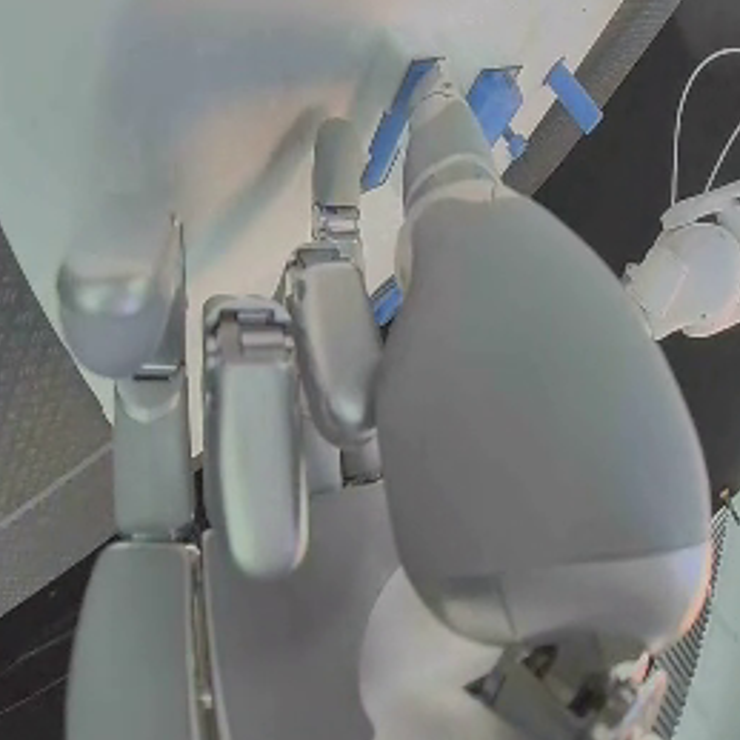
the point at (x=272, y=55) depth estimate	8.2cm
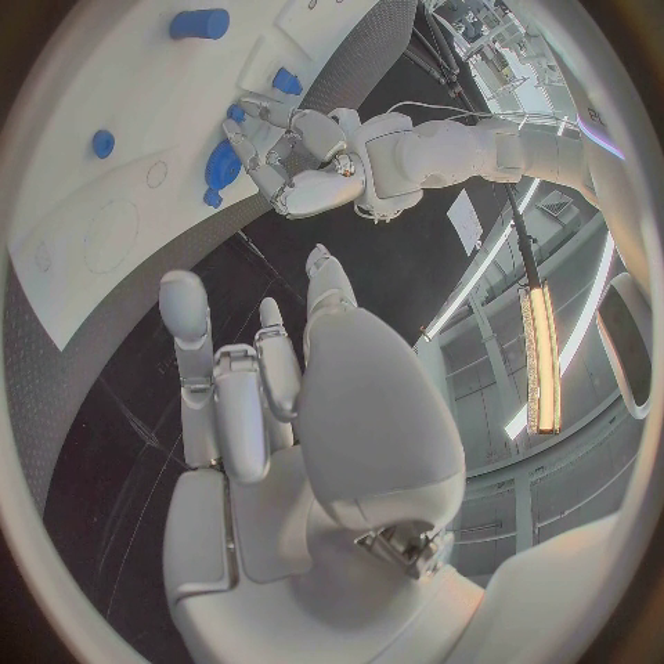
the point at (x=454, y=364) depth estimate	262.8cm
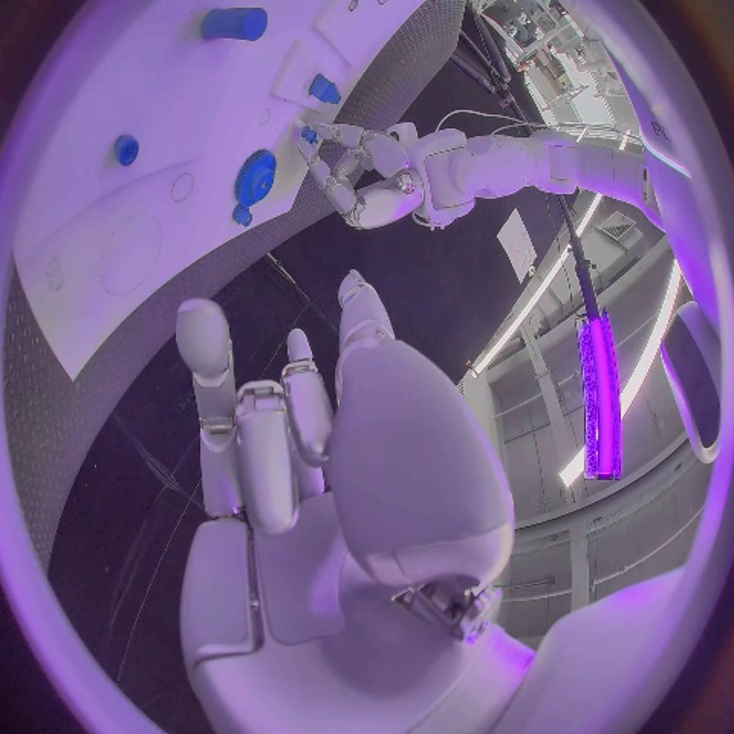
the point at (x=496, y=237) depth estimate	89.7cm
